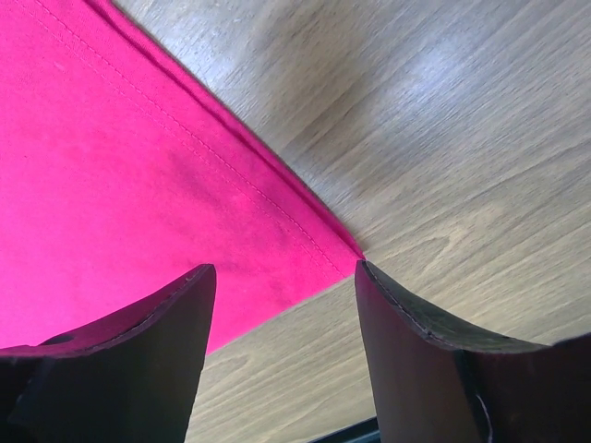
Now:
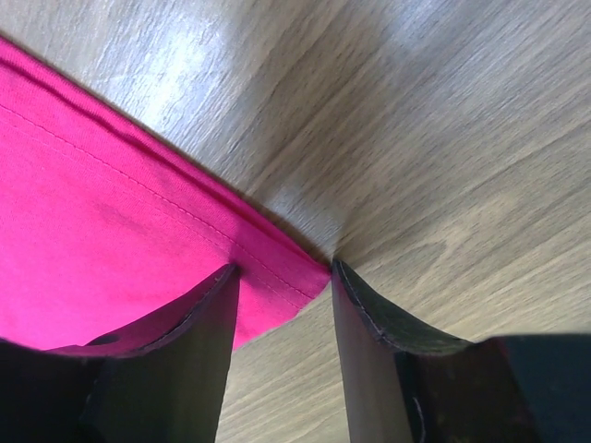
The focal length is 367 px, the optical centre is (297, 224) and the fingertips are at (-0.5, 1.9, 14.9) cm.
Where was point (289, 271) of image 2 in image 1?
[331, 248]
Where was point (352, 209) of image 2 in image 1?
[384, 204]
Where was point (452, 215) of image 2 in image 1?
[457, 216]
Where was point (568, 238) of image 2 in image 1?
[535, 242]
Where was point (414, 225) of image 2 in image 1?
[428, 222]
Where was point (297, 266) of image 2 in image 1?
[338, 245]
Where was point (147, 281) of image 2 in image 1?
[209, 252]
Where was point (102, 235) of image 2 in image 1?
[183, 207]
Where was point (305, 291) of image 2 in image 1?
[340, 268]
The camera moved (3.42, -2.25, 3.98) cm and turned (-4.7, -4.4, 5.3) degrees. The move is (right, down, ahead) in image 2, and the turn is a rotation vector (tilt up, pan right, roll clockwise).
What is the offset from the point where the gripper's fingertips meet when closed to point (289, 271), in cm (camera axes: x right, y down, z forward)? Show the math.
In image 1: (331, 248)
Lens distortion: small
Without the rotation = (331, 248) rotated by (4.7, 4.4, -5.3) degrees = (360, 213)
Parallax in x = 360 − 289 = 71 px
Pixels from centre = 360 − 297 = 63 px
Depth = (focal length × move right − pixels from centre × move ahead) ÷ parallax = (367 × 3.42 − 63 × 3.98) ÷ 71 = (1255.14 − 250.74) ÷ 71 = 1004.4 ÷ 71 = 14.1 cm
Right of the camera = (x − centre x) × depth ÷ focal length = (289 − 297) × 14.1 ÷ 367 = -0.3 cm
Down from the camera = (y − centre y) × depth ÷ focal length = (271 − 224) × 14.1 ÷ 367 = 1.8 cm
From the fingertips = (right, down, depth) − fingertips = (-0.3, 1.8, 14.1) − (-0.5, 1.9, 14.9) = (0.2, -0.1, -0.8) cm
Is that point where the fingertips would close? yes
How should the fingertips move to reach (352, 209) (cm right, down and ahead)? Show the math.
In image 1: (384, 204)
Lens distortion: small
Without the rotation = (384, 204) rotated by (4.7, 4.4, -5.3) degrees = (412, 163)
Parallax in x = 412 − 352 = 60 px
Pixels from centre = 412 − 297 = 115 px
Depth = (focal length × move right − pixels from centre × move ahead) ÷ parallax = (367 × 3.42 − 115 × 3.98) ÷ 60 = (1255.14 − 457.7) ÷ 60 = 797.44 ÷ 60 = 13.3 cm
Right of the camera = (x − centre x) × depth ÷ focal length = (352 − 297) × 13.3 ÷ 367 = 2.0 cm
Down from the camera = (y − centre y) × depth ÷ focal length = (209 − 224) × 13.3 ÷ 367 = -0.5 cm
From the fingertips = (right, down, depth) − fingertips = (2.0, -0.5, 13.3) − (-0.5, 1.9, 14.9) = (2.5, -2.4, -1.6) cm
Is that point where the fingertips would close? no
